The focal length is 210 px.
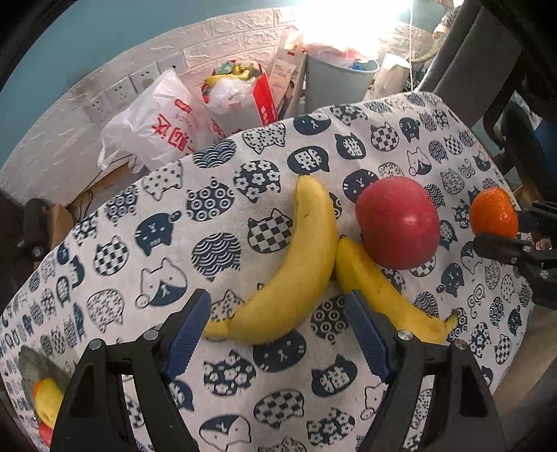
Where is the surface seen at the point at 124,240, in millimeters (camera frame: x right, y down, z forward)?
(-136, 5, 155)

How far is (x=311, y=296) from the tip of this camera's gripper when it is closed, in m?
0.025

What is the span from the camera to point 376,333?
75 mm

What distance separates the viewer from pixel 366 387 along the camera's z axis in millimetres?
134

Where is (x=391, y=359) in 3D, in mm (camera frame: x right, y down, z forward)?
(43, 47, 61)

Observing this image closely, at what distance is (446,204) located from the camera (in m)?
0.198

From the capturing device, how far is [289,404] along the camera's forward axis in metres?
0.128

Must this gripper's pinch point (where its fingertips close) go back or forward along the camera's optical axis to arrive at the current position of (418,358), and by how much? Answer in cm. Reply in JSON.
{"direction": "back", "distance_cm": 7.5}

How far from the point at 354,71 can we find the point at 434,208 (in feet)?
1.794

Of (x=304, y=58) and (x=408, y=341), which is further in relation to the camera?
(x=304, y=58)

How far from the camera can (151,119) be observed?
411 mm

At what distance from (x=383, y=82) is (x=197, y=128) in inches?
30.43

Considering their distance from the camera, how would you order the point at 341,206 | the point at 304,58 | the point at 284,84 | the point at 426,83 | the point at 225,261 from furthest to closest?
1. the point at 284,84
2. the point at 304,58
3. the point at 426,83
4. the point at 341,206
5. the point at 225,261

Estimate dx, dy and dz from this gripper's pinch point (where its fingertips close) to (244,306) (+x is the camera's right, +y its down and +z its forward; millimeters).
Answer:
(-21, 13, 6)

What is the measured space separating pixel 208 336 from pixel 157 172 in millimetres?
148

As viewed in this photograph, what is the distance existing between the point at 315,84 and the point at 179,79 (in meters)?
0.420

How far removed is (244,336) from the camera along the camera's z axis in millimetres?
131

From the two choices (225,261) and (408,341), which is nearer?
(408,341)

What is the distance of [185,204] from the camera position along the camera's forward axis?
17.0cm

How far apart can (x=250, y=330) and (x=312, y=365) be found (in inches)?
2.39

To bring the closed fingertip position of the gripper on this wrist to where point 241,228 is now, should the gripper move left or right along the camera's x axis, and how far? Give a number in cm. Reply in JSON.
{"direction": "left", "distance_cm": 2.9}

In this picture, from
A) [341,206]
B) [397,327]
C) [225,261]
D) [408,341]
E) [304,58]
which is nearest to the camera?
[408,341]

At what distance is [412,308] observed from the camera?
133 mm

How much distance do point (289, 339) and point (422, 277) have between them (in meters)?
0.140

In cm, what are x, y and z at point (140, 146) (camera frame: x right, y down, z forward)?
(-35.1, -22.9, 43.3)

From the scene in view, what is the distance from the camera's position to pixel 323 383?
0.136m
